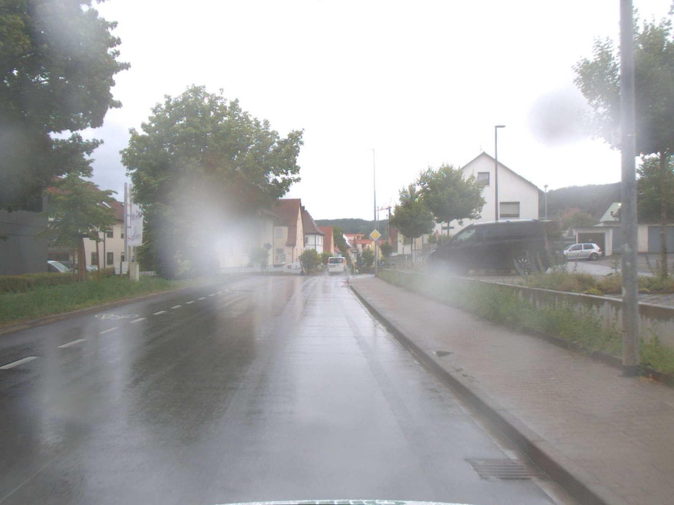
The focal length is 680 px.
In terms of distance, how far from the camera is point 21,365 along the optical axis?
899 centimetres

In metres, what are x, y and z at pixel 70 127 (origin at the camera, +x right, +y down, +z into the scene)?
(-5.27, -2.36, 13.29)

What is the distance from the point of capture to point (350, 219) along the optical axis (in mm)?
45458

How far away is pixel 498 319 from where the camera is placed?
13364mm

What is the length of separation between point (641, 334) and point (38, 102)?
33.0 ft

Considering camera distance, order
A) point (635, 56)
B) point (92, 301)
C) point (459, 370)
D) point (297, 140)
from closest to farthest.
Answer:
1. point (635, 56)
2. point (459, 370)
3. point (92, 301)
4. point (297, 140)

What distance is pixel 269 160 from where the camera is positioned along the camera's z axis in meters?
42.7

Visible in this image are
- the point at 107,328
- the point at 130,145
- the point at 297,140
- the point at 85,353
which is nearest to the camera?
the point at 107,328

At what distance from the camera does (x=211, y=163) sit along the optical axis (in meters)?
39.1

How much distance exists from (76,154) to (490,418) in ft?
34.9

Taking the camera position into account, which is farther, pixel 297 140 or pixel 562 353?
pixel 297 140

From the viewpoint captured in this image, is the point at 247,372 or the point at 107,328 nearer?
the point at 247,372

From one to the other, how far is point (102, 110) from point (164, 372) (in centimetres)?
639

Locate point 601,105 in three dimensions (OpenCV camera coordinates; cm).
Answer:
(512, -271, 1331)

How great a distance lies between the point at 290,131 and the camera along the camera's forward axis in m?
42.4

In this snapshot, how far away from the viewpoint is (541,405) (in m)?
6.56

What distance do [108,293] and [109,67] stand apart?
10547 millimetres

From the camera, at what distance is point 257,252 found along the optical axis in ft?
248

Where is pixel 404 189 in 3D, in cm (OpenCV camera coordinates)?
(473, -422, 4802)

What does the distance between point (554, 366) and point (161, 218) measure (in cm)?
3243

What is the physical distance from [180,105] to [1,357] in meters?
31.6

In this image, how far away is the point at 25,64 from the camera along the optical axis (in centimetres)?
1012

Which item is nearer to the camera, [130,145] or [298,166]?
[130,145]
